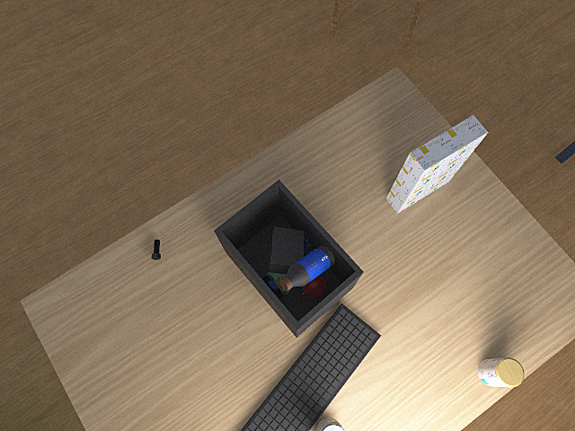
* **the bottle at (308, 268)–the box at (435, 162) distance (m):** 0.37
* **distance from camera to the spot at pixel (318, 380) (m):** 1.21
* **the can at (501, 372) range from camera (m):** 1.11
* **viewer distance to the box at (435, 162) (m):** 1.09
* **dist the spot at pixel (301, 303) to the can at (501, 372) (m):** 0.51
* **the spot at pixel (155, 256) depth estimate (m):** 1.31
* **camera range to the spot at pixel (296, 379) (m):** 1.21
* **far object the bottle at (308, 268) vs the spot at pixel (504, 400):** spot at pixel (504, 400)
